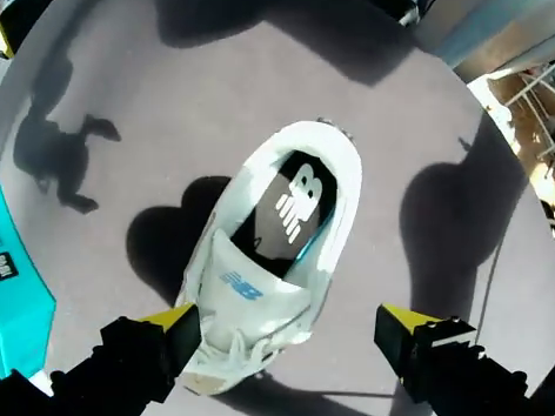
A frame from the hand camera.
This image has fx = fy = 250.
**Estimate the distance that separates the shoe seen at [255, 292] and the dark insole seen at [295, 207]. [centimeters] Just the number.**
8.7

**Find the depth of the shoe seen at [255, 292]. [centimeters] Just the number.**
13.4

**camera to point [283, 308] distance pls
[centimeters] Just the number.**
13.9

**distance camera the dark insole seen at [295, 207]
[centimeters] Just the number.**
20.2

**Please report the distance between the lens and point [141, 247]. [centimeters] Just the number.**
25.6

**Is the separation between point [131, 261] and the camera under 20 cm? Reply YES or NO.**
NO

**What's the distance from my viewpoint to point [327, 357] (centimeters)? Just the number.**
24.9

